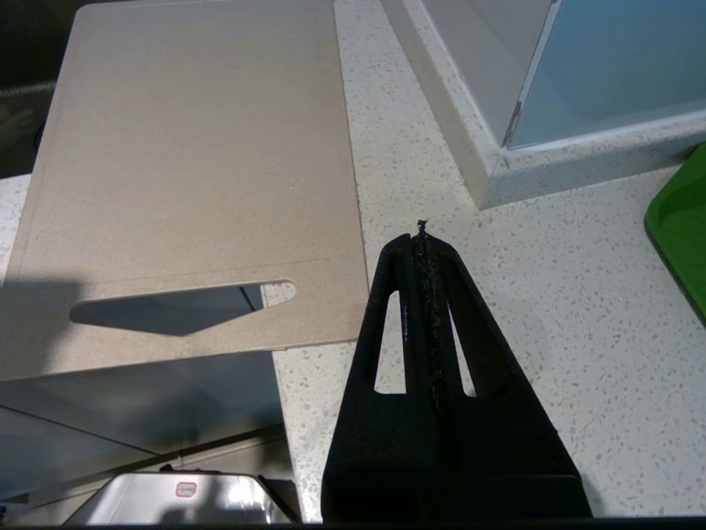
[request] Let me know the depth of the surface at [283, 339]. I need it in centimeters. Number only.
[reply] 30.6
[request] distance camera the speckled countertop located at [562, 353]
I need it in centimeters. Number only.
[reply] 29.2
[request] How far away from the viewer does the surface at [390, 81] sit (centimeters)? Number only.
[reply] 40.5
